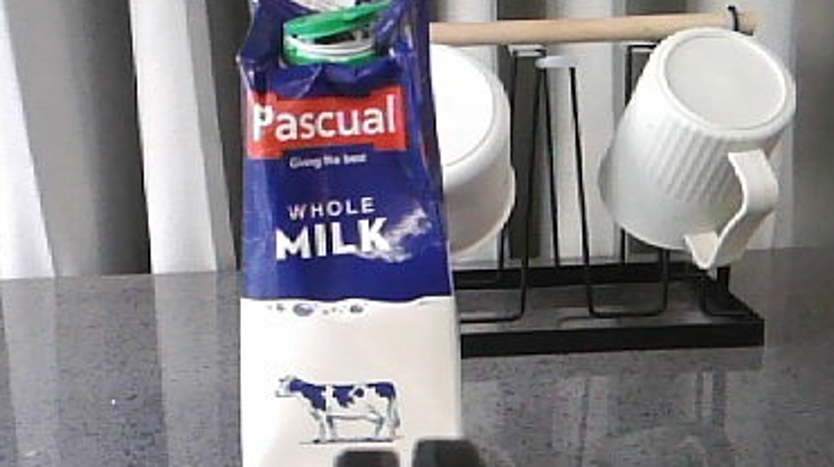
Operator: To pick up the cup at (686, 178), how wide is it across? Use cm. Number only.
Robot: 8.2
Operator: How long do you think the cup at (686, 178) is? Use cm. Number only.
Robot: 11.8
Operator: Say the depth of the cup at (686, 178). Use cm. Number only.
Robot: 55.7
